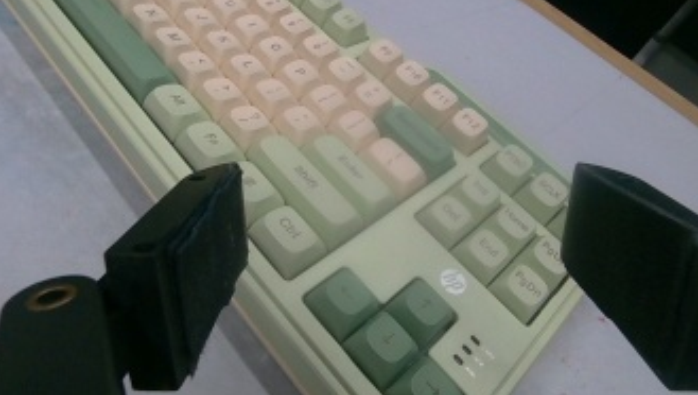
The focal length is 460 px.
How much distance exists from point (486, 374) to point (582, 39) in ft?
1.34

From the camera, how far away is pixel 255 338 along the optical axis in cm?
16.0

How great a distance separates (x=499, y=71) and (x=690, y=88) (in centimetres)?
144.7

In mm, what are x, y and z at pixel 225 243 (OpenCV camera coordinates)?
(-23, 9, 90)

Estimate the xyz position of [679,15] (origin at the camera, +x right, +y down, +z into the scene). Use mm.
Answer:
(999, -547, 1318)

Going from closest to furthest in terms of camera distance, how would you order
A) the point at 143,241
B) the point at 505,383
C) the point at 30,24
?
the point at 143,241
the point at 505,383
the point at 30,24

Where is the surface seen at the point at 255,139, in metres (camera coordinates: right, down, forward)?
(-0.036, -0.023, 0.179)

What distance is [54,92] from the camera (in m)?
0.20

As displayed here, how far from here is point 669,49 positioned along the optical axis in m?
1.38

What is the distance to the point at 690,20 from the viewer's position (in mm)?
1306

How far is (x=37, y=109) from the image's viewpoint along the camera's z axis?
0.635 ft

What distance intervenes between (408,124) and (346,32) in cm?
6.6

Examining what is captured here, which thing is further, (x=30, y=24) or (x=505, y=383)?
(x=30, y=24)

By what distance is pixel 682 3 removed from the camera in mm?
1302

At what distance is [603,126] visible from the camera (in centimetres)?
31.9

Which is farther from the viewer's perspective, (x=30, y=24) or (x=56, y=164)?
(x=30, y=24)

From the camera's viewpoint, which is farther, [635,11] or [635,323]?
[635,11]

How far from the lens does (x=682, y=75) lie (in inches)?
54.41

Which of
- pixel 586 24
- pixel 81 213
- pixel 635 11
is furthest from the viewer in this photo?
pixel 586 24

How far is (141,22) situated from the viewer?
203mm

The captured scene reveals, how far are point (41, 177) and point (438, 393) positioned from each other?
0.16 metres

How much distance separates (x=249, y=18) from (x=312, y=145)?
0.276ft

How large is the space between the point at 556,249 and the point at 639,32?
161.1 cm
